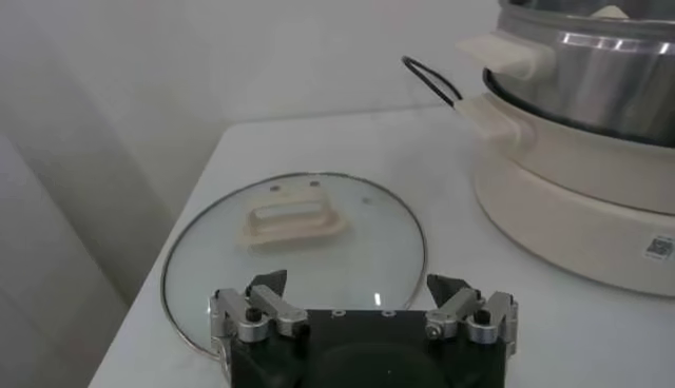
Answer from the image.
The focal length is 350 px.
Query: is the surface at (13, 273) more distant from the lens than the surface at (100, 81)
(yes/no)
Result: no
Query: is the surface at (127, 334) more distant from the lens than the surface at (463, 92)
(yes/no)
Result: no
Query: is the surface at (103, 56) more distant from the lens than the surface at (583, 366)
(yes/no)
Result: yes
Query: quick q: the surface at (311, 271) under 20 centimetres from the cam? (yes/no)
Result: no
Query: Measure how far the surface at (463, 92) and the surface at (127, 334) are from each other. Measure in centimetres. Round it.
Result: 63
Query: The surface at (100, 81) from the surface at (311, 271), distance, in centimetres? Round it.
Result: 54
Query: need distance the surface at (13, 273) to the surface at (583, 366)
Measure in centimetres. Round it.
Result: 72
